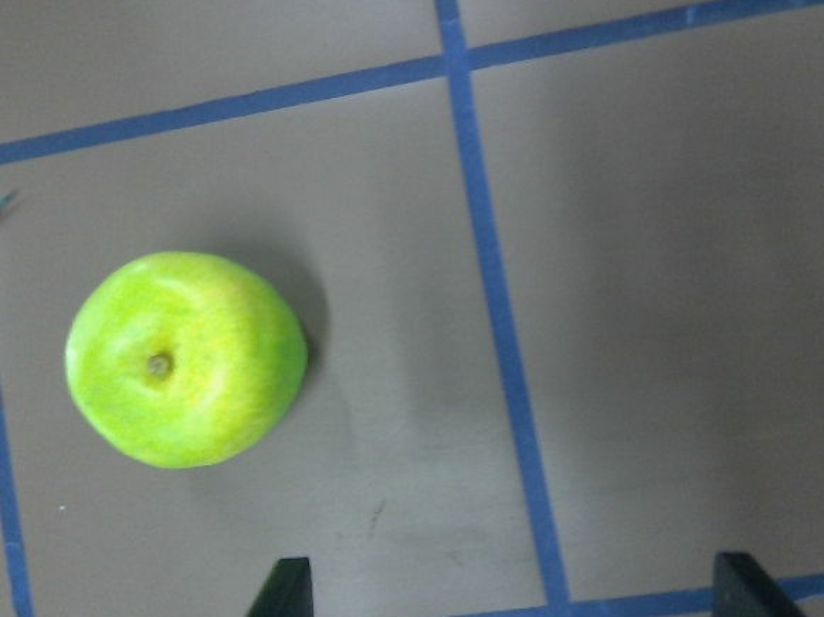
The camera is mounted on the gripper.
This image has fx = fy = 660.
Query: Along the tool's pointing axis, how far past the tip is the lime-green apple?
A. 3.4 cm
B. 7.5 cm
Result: B
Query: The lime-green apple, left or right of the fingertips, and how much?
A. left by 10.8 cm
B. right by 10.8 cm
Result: A
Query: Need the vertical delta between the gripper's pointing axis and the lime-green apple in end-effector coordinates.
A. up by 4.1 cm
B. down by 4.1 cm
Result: A
